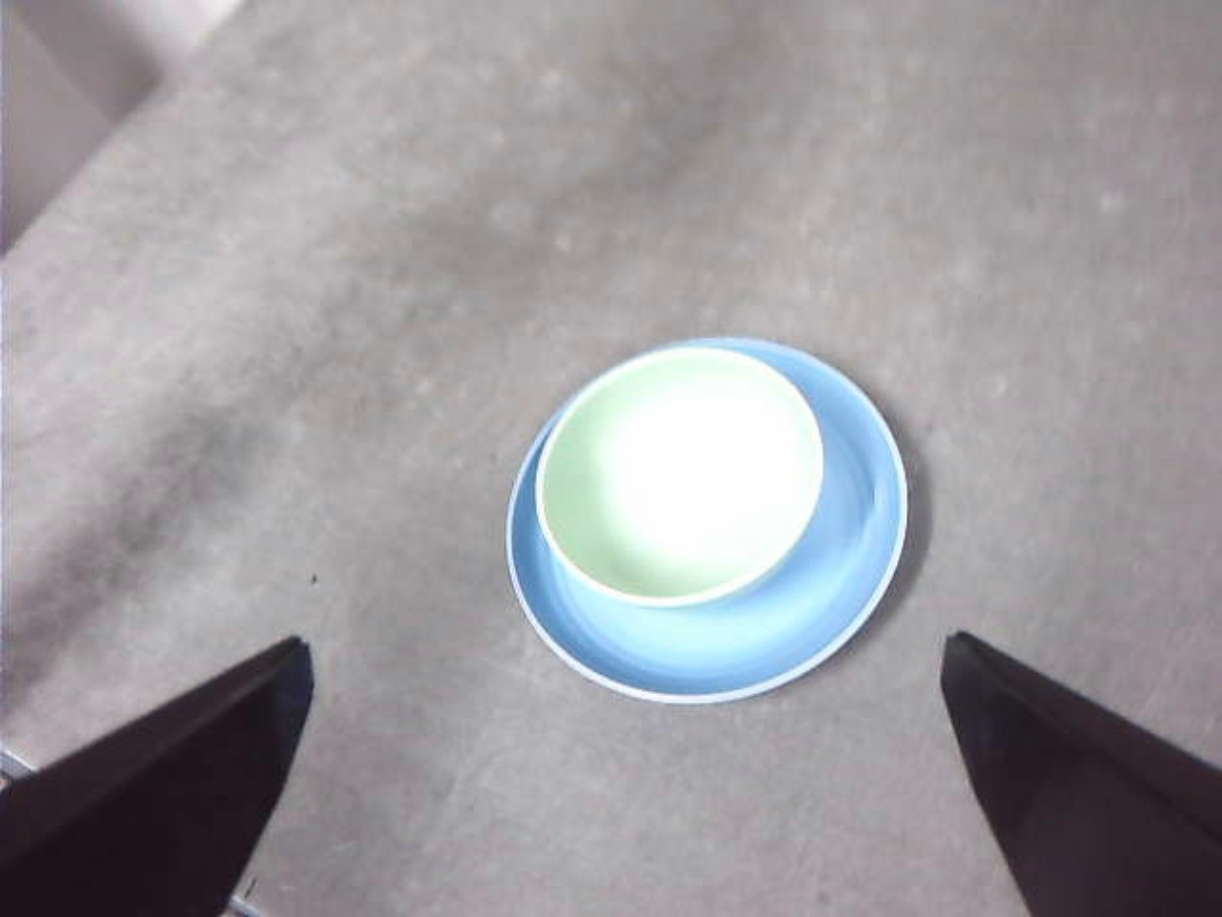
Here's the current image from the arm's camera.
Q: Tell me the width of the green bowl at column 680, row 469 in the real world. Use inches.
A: 5.3 inches
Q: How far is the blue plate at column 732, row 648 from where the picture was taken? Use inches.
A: 15.9 inches
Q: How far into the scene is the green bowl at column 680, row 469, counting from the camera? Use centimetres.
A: 45.3 centimetres
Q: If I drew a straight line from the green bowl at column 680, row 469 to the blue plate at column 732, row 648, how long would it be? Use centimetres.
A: 9.9 centimetres
